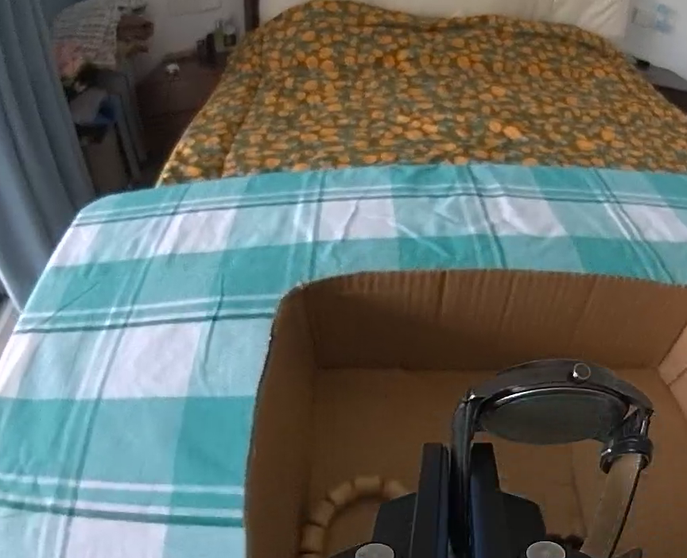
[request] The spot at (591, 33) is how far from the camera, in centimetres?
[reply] 183 cm.
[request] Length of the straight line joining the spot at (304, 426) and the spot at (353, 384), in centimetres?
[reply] 5 cm.
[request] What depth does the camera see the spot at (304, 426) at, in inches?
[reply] 12 in.
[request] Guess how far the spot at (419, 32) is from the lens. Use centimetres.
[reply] 176 cm.
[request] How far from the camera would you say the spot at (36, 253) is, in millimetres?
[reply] 1480 mm.
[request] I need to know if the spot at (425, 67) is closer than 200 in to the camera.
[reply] Yep.
